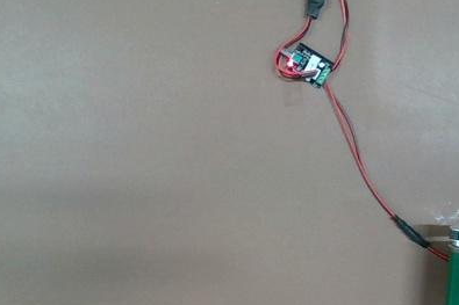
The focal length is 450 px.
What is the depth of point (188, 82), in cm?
55.5
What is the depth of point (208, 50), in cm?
54.9
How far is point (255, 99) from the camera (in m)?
0.558
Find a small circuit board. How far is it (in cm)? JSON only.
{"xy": [306, 59], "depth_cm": 54.0}
